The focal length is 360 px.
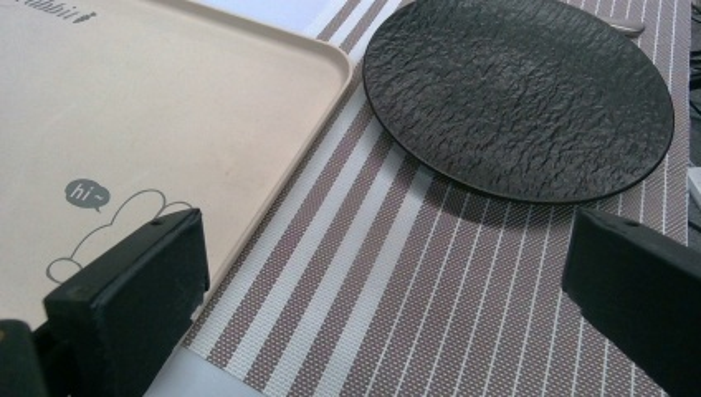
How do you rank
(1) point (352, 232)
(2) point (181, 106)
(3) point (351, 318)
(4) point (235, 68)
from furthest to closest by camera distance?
(4) point (235, 68)
(2) point (181, 106)
(1) point (352, 232)
(3) point (351, 318)

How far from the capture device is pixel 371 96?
0.790 ft

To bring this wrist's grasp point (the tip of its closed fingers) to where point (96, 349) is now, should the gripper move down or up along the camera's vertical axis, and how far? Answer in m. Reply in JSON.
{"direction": "down", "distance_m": 0.017}

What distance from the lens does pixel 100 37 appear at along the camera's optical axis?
0.30 metres

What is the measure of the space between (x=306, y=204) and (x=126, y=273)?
0.545ft

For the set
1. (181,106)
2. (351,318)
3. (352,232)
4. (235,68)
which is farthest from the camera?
(235,68)

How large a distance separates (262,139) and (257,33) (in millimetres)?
112

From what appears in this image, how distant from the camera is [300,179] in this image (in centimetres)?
23.6

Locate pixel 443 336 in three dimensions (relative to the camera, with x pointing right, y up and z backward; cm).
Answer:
(4.9, -7.3, -18.8)

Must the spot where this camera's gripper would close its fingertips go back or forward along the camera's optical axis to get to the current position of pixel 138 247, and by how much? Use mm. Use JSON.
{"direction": "back", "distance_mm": 44}

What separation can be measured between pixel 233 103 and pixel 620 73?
28.4 cm

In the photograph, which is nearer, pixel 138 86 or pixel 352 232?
pixel 352 232

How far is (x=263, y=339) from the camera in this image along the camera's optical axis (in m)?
0.19

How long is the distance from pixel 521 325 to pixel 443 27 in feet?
0.75

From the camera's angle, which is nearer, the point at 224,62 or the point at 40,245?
the point at 40,245

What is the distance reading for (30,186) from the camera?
22.9cm

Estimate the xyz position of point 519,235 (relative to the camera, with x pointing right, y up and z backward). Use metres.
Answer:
(0.103, -0.023, -0.217)

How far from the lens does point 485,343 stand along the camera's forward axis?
186 millimetres

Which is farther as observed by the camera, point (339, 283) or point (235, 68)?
point (235, 68)

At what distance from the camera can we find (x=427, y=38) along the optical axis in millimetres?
282

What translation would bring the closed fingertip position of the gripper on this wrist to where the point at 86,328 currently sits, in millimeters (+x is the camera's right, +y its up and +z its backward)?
(-49, -13, 58)

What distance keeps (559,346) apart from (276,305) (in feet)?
0.49

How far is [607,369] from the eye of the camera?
0.18 meters

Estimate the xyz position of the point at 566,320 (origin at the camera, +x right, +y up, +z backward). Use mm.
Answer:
(117, -66, -193)

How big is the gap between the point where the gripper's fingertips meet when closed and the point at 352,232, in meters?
0.11

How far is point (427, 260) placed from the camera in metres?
0.21

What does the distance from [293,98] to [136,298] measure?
22.5 cm
